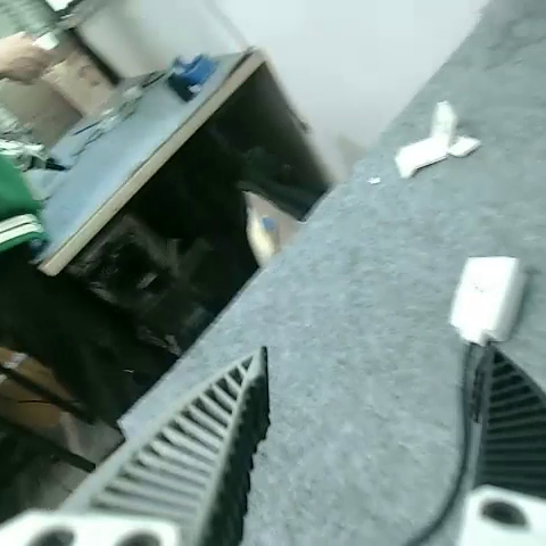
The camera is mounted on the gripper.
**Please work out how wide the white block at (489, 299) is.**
3.8 cm

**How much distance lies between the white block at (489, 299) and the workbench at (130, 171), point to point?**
104.2 cm

